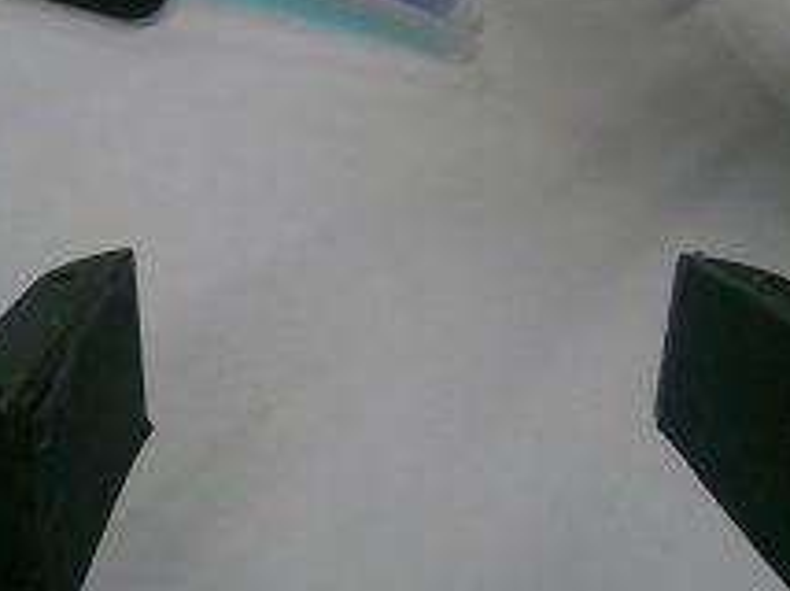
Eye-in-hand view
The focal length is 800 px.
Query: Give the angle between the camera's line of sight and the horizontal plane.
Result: 48°.
